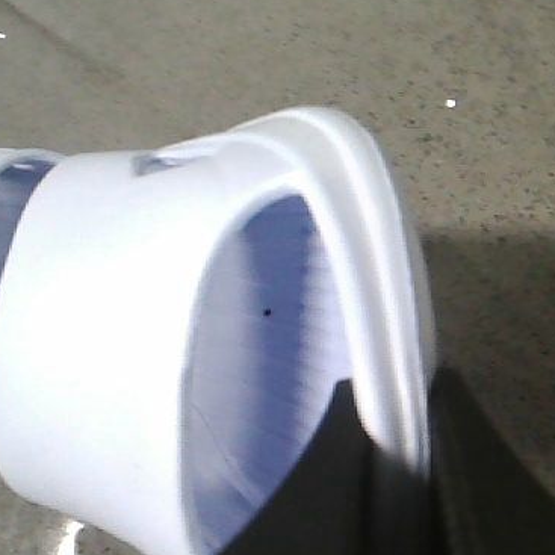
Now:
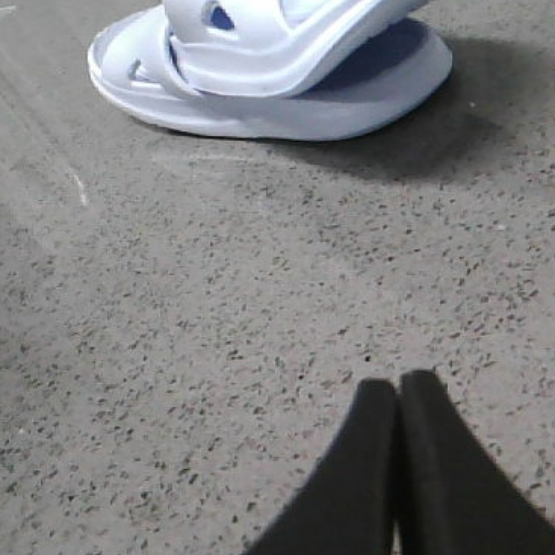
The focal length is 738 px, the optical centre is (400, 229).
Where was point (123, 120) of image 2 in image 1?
hidden
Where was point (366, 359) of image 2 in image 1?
out of view
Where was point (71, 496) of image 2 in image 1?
out of view
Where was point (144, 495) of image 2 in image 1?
out of view
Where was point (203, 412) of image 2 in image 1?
out of view
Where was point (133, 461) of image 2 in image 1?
out of view
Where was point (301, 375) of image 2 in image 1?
out of view
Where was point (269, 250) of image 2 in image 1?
hidden
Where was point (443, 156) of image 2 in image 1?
hidden
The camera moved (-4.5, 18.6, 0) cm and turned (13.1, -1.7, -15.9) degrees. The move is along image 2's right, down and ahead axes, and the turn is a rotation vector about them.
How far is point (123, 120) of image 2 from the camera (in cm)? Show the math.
Same point in image 1: hidden, so can't triangulate
Estimated depth: about 45.5 cm
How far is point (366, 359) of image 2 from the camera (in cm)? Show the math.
Same point in image 1: out of view, so can't triangulate
Estimated depth: about 22.7 cm
